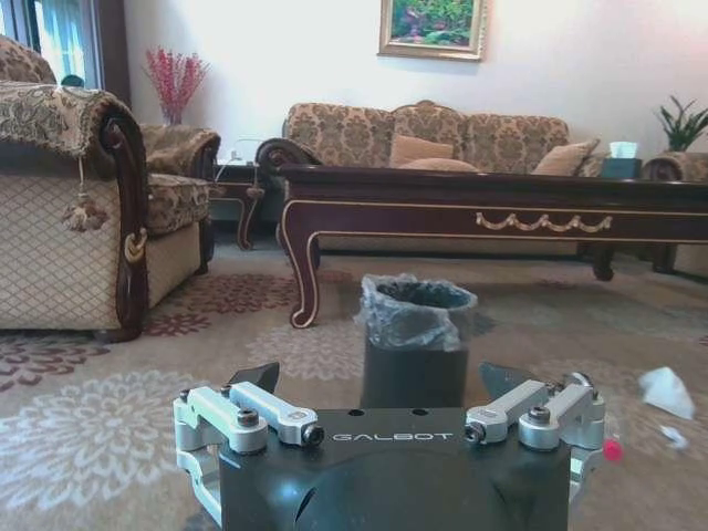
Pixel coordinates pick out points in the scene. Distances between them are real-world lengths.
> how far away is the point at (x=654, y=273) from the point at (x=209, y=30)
The point at (x=209, y=30) and the point at (x=654, y=273) are 3.36 m apart.
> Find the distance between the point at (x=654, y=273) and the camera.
The picture puts the point at (x=654, y=273) at a depth of 2.48 m.
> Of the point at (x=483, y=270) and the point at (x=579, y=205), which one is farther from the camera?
Ranking the point at (x=579, y=205) and the point at (x=483, y=270) by depth, the farther comes out as the point at (x=483, y=270).
